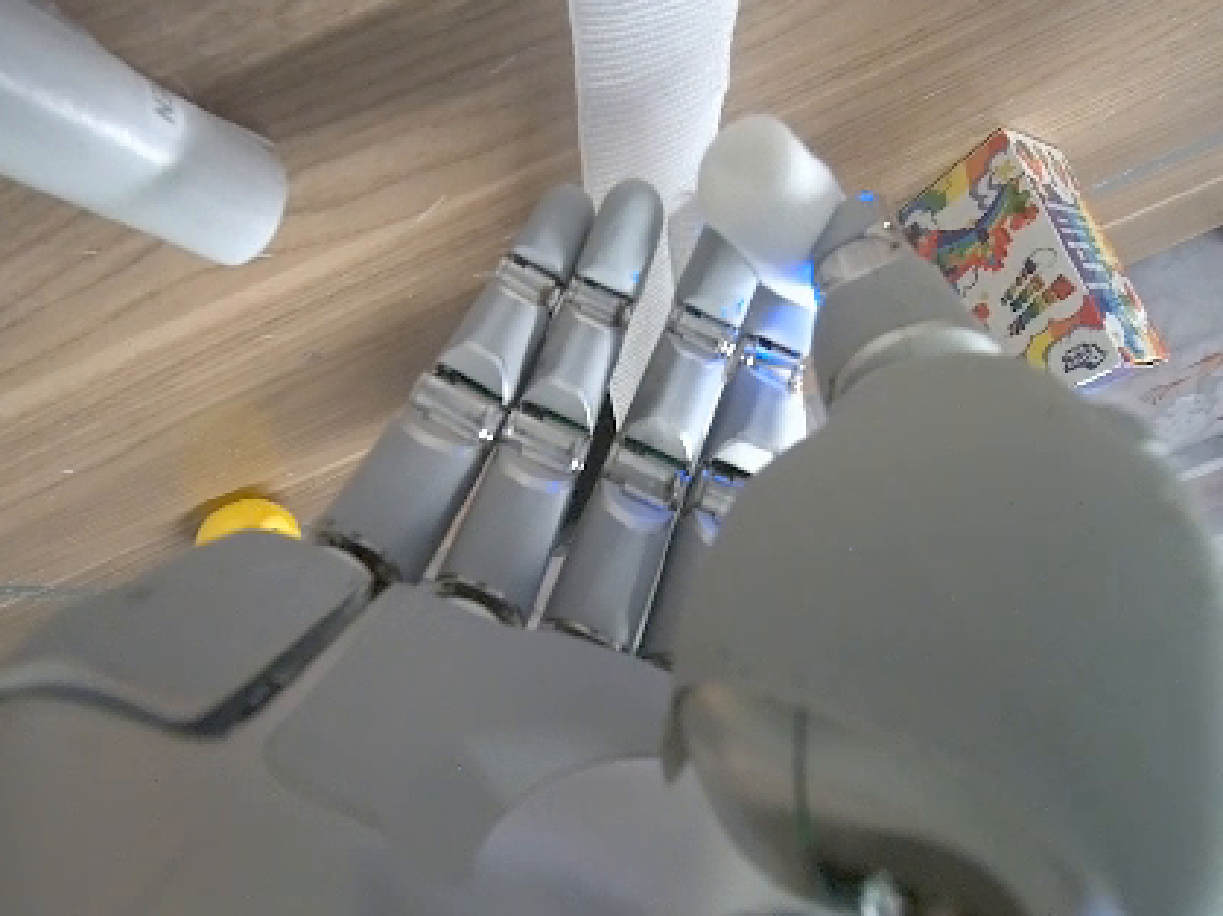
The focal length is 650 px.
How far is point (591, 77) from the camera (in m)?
0.196
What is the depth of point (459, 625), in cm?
6.8
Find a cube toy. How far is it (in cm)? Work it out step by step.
Location: (1020, 246)
Edge pixels: (957, 164), (1126, 369)
Size in pixels = √((1126 - 957)² + (369 - 164)²) = 266 px
Actual size ≈ 12.7 cm
Depth = focal length · actual size / size in pixels = 650 · 12.7 / 266 = 31.0 cm
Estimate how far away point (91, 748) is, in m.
0.051
